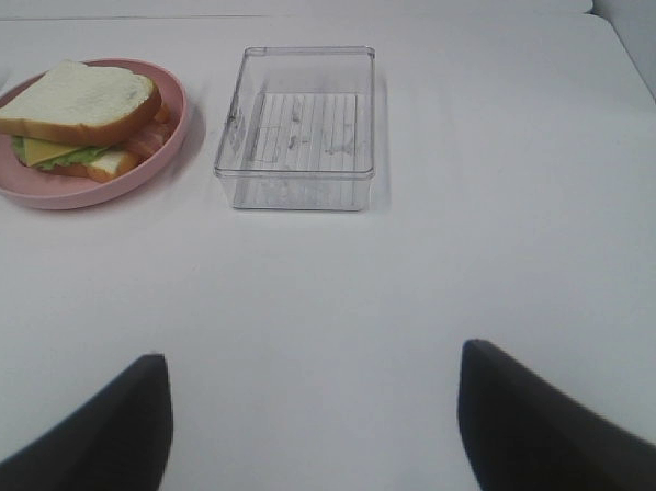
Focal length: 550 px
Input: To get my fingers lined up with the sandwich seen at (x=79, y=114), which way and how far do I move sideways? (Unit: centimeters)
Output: left: 19 centimeters
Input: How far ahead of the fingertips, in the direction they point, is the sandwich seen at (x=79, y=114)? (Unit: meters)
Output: 0.40 meters
